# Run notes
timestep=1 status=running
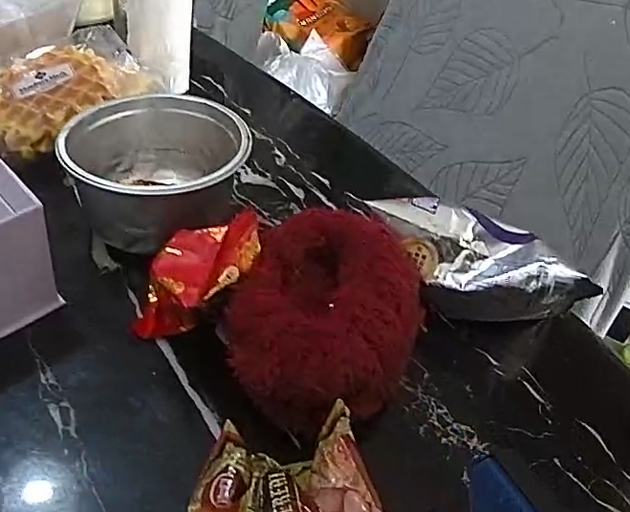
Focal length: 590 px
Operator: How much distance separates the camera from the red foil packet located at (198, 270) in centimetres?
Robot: 22.9
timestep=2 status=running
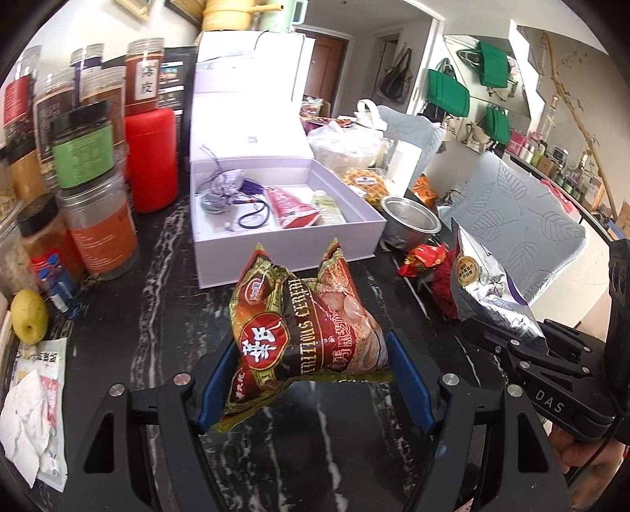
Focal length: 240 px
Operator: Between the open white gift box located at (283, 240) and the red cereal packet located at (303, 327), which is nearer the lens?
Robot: red cereal packet
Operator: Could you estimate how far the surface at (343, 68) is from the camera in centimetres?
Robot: 277.8
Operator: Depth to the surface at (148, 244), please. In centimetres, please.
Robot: 25.6
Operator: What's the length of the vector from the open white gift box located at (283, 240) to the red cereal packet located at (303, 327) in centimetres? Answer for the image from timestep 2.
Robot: 16.2
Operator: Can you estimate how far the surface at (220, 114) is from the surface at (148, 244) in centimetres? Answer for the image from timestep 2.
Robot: 29.3
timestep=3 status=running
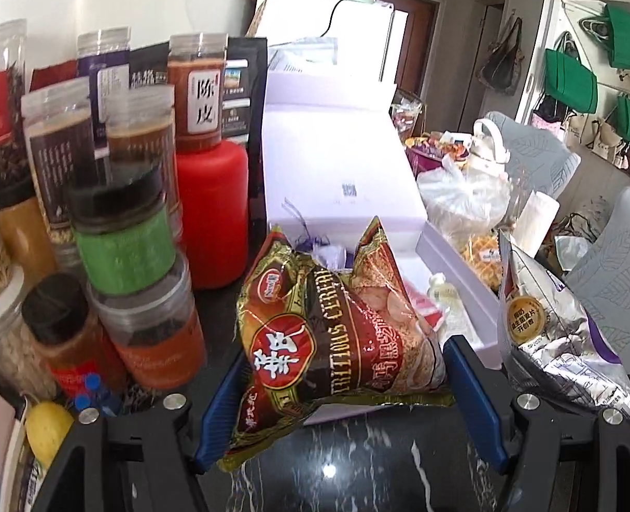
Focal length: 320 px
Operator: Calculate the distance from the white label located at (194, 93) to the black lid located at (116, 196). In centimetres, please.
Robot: 15.1
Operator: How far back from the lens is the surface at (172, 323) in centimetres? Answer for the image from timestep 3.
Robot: 20.8
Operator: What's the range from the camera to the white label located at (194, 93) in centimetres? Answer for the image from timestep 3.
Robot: 24.9
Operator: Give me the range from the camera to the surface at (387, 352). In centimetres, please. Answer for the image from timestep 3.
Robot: 7.9
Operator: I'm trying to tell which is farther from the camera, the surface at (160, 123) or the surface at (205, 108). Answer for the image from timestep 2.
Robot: surface at (205, 108)
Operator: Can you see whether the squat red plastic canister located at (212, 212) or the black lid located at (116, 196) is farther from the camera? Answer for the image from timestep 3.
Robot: squat red plastic canister
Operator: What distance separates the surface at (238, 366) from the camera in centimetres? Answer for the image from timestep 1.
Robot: 21.4
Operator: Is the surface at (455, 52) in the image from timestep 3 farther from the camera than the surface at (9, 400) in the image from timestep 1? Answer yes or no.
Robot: Yes
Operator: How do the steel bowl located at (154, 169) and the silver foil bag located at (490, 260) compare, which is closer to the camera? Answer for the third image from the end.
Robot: silver foil bag
